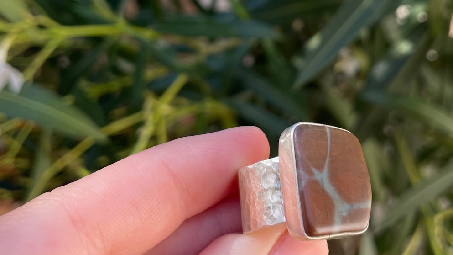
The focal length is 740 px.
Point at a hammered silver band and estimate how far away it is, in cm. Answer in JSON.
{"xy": [261, 195], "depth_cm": 13.3}
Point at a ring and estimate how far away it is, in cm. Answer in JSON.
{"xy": [308, 185], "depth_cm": 12.3}
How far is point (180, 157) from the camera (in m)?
0.143
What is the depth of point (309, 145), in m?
0.125
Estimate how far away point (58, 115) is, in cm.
17.6
